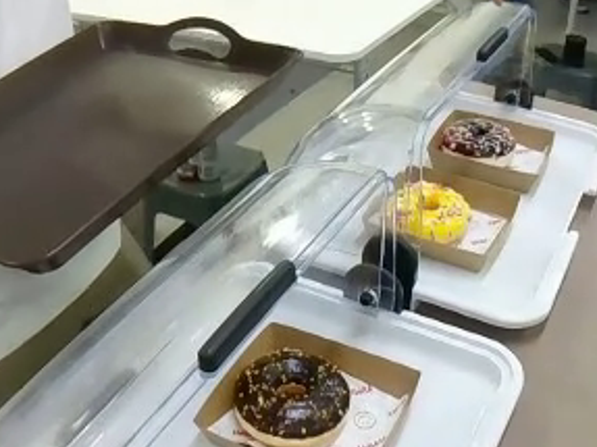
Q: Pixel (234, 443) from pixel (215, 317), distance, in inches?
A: roughly 6.2 inches
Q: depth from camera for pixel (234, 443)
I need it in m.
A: roughly 0.540 metres
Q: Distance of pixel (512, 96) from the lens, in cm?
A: roughly 100.7 centimetres
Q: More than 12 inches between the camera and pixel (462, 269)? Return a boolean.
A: true
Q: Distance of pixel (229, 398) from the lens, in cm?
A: roughly 58.9 centimetres
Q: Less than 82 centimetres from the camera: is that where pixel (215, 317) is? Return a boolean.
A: true
